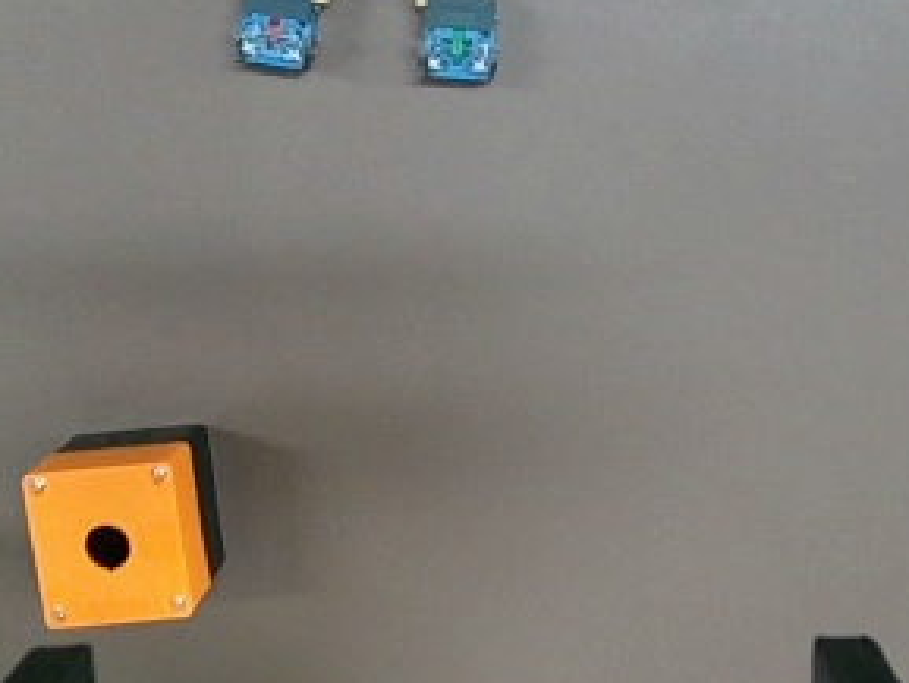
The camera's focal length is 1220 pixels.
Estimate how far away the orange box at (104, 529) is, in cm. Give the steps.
True span ≈ 8.7 cm
Endpoints: (31, 538), (219, 517)
Span in pixels = √((219 − 31)² + (538 − 517)²) = 189 px
Depth = focal length × true span ÷ span in pixels = 1220 × 8.7 ÷ 189 = 56.2 cm
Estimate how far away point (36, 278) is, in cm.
61.9
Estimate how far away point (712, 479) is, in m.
0.630
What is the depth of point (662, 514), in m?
0.633
